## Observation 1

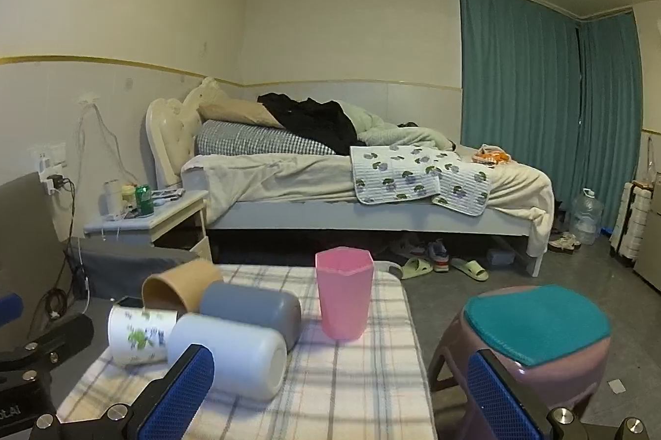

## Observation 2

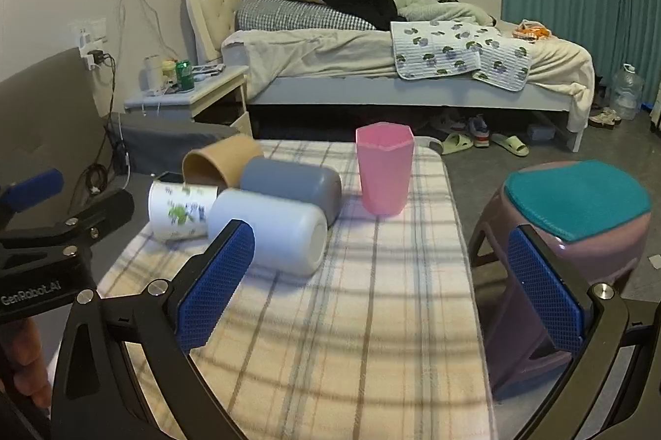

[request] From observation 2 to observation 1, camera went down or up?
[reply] Up
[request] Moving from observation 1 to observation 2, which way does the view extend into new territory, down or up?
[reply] Down
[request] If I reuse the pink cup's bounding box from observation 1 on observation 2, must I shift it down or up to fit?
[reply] Up
